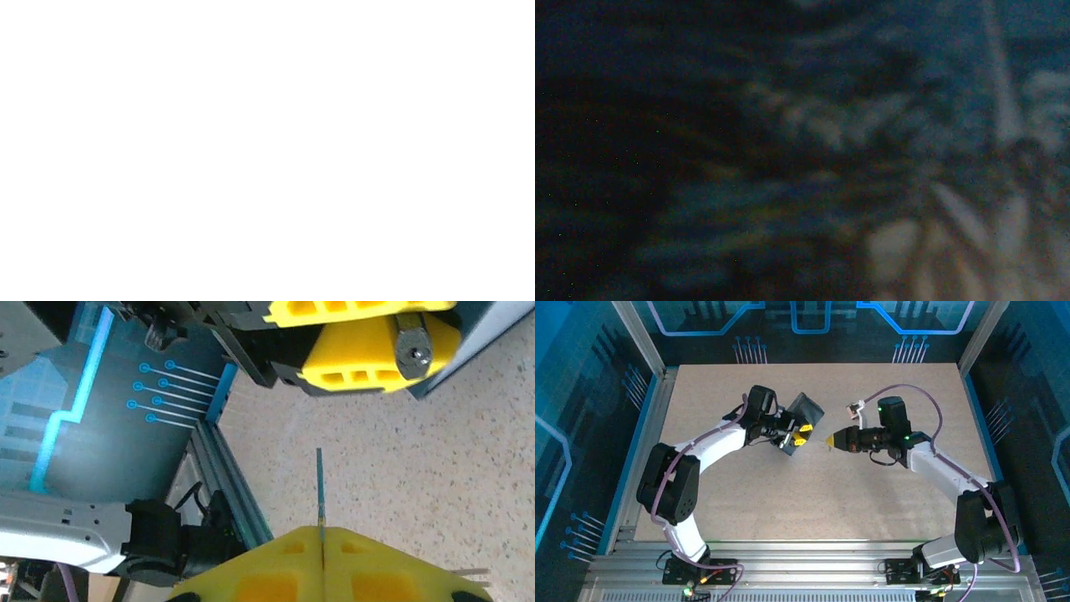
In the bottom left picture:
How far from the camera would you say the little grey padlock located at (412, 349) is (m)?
0.145 metres.
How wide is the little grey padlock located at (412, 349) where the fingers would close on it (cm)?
1.2 centimetres.
